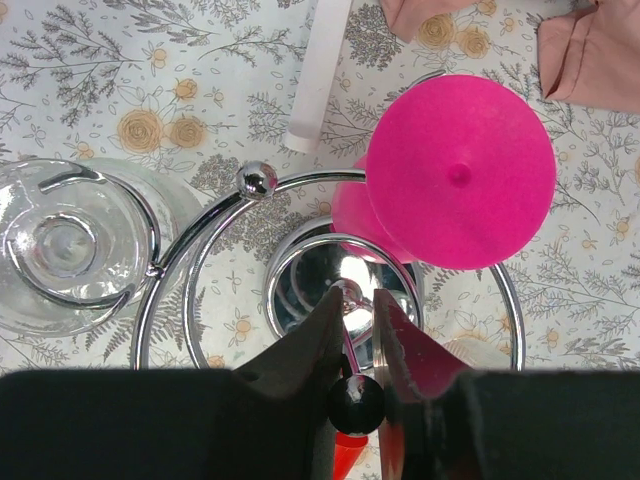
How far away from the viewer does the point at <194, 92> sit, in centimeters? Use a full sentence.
In this image, the depth of the point at <194, 92> is roughly 40.4 cm.
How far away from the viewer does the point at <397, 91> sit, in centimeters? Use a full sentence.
In this image, the depth of the point at <397, 91> is roughly 40.4 cm.
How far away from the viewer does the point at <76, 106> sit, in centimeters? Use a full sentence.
In this image, the depth of the point at <76, 106> is roughly 40.4 cm.
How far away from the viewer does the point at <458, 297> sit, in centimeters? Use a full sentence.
In this image, the depth of the point at <458, 297> is roughly 40.4 cm.
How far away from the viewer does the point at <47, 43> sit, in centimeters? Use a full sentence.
In this image, the depth of the point at <47, 43> is roughly 40.4 cm.
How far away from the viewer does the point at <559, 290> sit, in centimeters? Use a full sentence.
In this image, the depth of the point at <559, 290> is roughly 40.4 cm.
